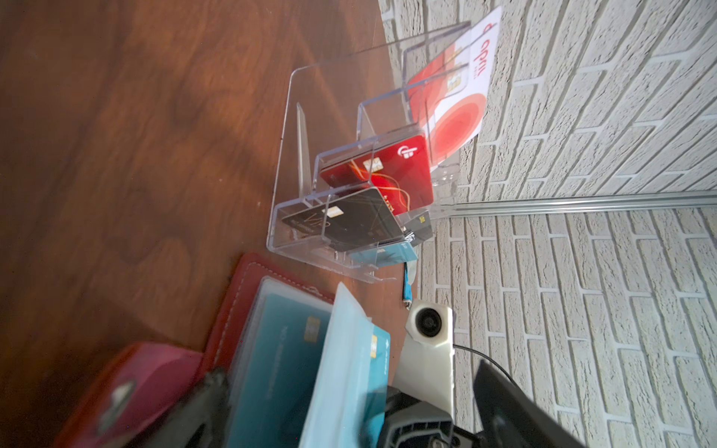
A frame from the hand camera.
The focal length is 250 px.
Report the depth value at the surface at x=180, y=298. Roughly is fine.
Approximately 9 cm.
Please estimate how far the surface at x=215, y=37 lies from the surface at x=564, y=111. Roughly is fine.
approx 64 cm
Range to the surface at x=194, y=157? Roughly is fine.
I'd estimate 10 cm.
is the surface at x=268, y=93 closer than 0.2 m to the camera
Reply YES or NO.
YES.
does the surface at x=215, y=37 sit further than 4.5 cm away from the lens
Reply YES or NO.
YES.
